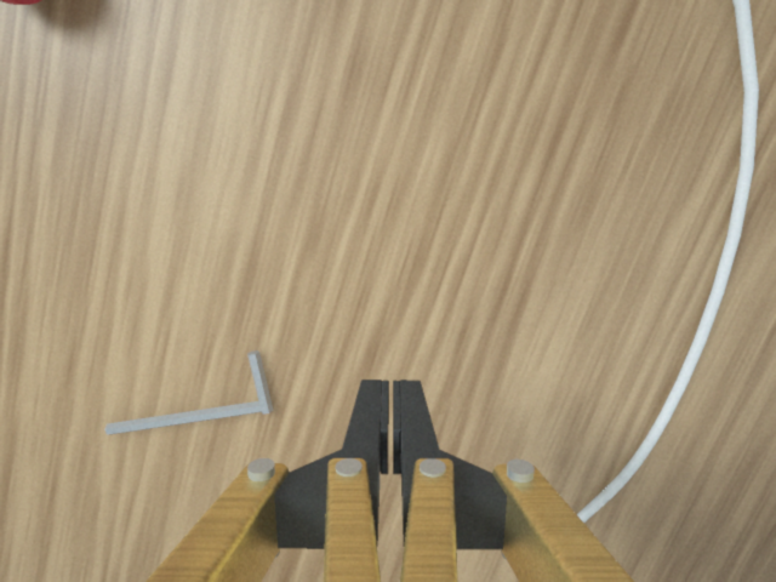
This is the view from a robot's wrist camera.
Move the jaws to point at the hex key seen at [206, 414]: how far each way? Measure in centimeters.
Answer: 7.7 left, 4.3 down
how far ahead of the gripper tips is the hex key seen at [206, 414] along its axis
Measure in centimeters. Digits only.
Answer: 6.9
Is pixel [154, 301] left or right of the robot hand?
Answer: left
Should the end effector go left or right so it's aligned with pixel [201, 376]?
Answer: left
Using the camera on my hand, how far up or down is pixel [181, 418] from where I point? Measure in centimeters.
Answer: 4.5 down
